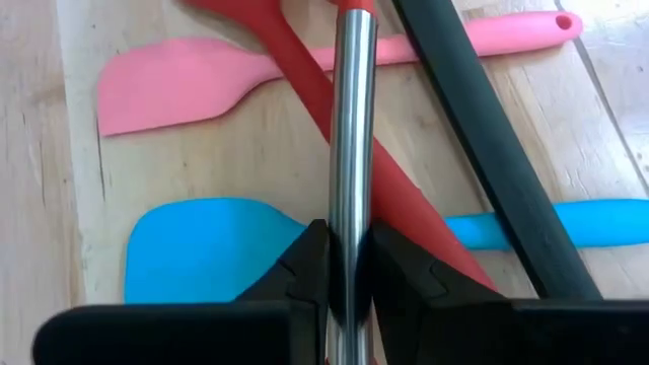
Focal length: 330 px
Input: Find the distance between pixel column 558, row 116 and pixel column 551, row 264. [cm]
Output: Around 6 cm, point to point.
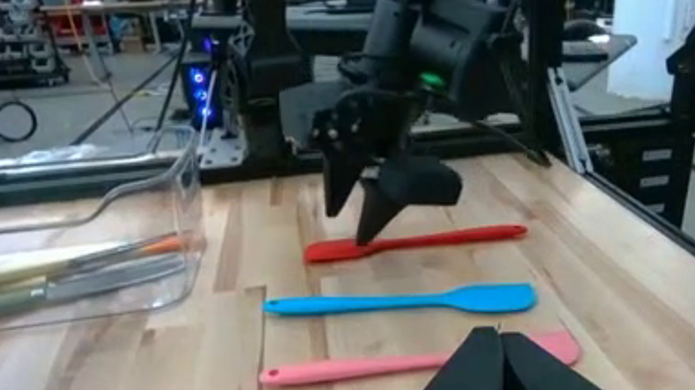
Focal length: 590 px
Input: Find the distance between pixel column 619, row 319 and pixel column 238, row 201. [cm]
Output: Around 34 cm, point to point.
